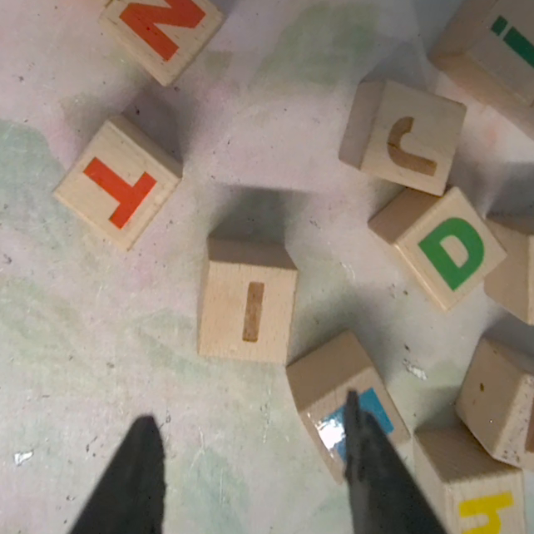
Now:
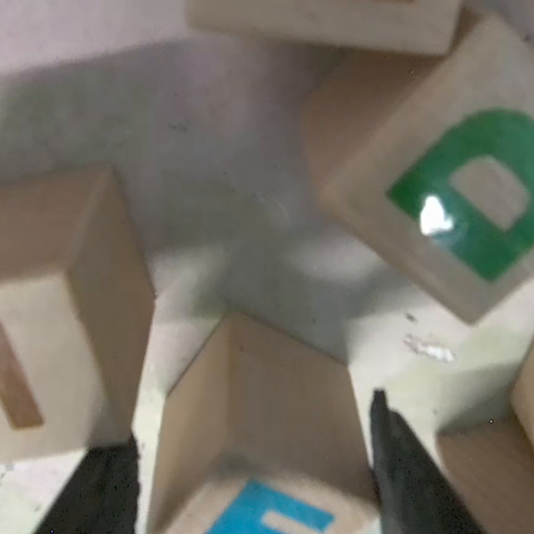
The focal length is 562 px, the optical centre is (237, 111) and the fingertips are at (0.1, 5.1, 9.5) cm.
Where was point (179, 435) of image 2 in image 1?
[298, 379]
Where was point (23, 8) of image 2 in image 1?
[262, 157]
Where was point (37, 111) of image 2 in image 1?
[253, 204]
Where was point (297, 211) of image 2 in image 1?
[359, 274]
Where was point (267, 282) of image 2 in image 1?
[339, 313]
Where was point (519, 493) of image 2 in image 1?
[459, 453]
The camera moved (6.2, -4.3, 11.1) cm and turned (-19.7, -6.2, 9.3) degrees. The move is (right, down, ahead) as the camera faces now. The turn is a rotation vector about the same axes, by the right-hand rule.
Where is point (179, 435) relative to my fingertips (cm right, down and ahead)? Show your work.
Same point in image 1: (298, 379)
Lens distortion: small
With the camera's turn undone = (298, 379) rotated by (19.7, 6.2, -9.3) degrees = (377, 155)
Shift in y = 155 - 435 = -280 px
Pixels from centre = 155 - 111 = 44 px
Depth = (focal length * move down - pixels from centre * move ahead) / shift = (562 * (-4.3) - 44 * 11.1) / (-280) = (-2416.6 - 488.4) / (-280) = -2905 / (-280) = 10.4 cm
Right of the camera ≈ -1.1 cm
Down from the camera ≈ 5.6 cm
From the fingertips = (right, down, depth) - fingertips = (-1.1, 5.6, 10.4) - (0.1, 5.1, 9.5) = (-1.2, 0.5, 0.9) cm
If I closed now, would that point be between the fingertips? maybe
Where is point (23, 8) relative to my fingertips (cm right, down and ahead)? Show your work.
Same point in image 1: (262, 157)
Lens distortion: small
With the camera's turn undone = (262, 157) rotated by (19.7, 6.2, -9.3) degrees = (317, -50)
Shift in x = 317 - 23 = 294 px
Pixels from centre = 317 - 237 = 80 px
Depth = (focal length * move right - pixels from centre * move ahead) / shift = (562 * 6.2 - 80 * 11.1) / 294 = (3484.4 - 888) / 294 = 2596.4 / 294 = 8.8 cm
Right of the camera = (x - centre x) * depth / focal length = (23 - 237) * 8.8 / 562 = -3.4 cm
Down from the camera = (y - centre y) * depth / focal length = (8 - 111) * 8.8 / 562 = -1.6 cm
From the fingertips = (right, down, depth) - fingertips = (-3.4, -1.6, 8.8) - (0.1, 5.1, 9.5) = (-3.5, -6.7, -0.7) cm
If I closed now, would that point be between the fingertips? no
